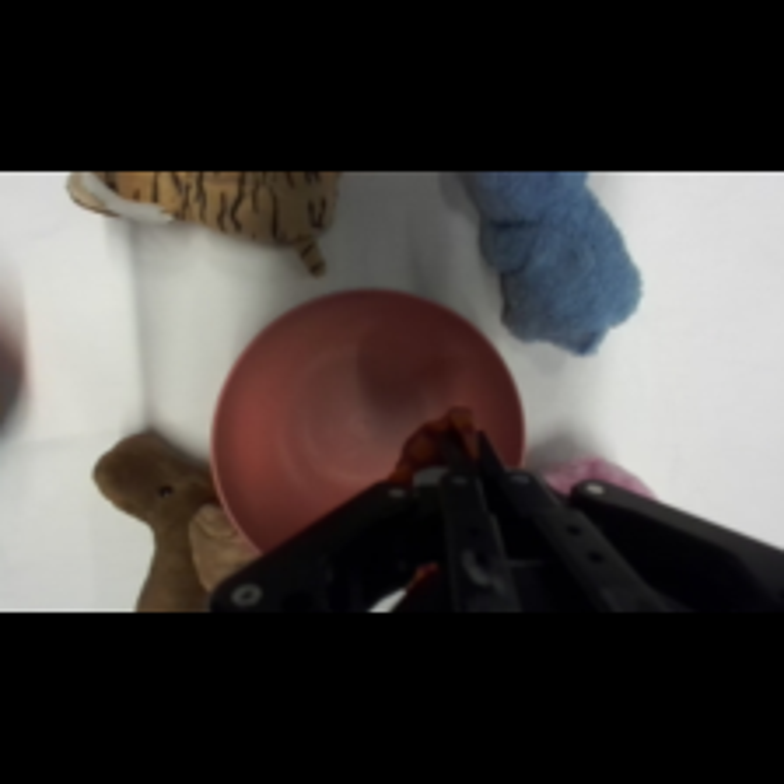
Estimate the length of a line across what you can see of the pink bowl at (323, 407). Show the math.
True span: about 16.8 cm
Edge pixels: (213, 453), (497, 354)
Apparent span = sqrt((497 - 213)^2 + (453 - 354)^2) = 301 px
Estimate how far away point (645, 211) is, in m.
0.29
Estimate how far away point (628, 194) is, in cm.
29.2
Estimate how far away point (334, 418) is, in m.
0.29
